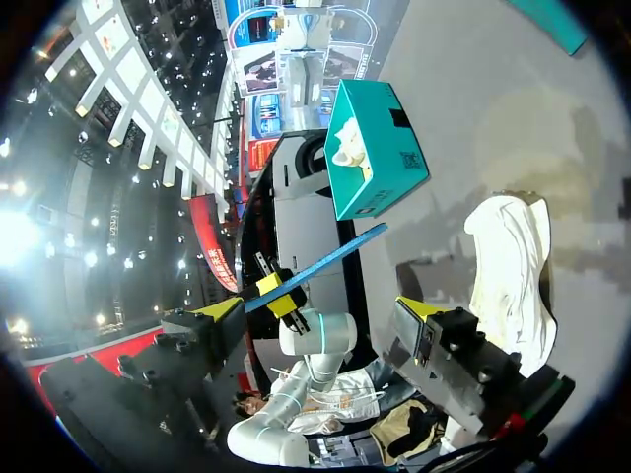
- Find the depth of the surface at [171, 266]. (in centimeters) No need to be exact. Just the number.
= 492
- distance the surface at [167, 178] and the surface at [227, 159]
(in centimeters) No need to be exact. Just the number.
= 241
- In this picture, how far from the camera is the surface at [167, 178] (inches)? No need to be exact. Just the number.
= 192
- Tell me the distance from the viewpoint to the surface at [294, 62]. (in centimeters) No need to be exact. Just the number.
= 476
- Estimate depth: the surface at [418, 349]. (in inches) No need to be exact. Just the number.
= 3
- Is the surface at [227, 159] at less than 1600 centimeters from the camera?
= Yes
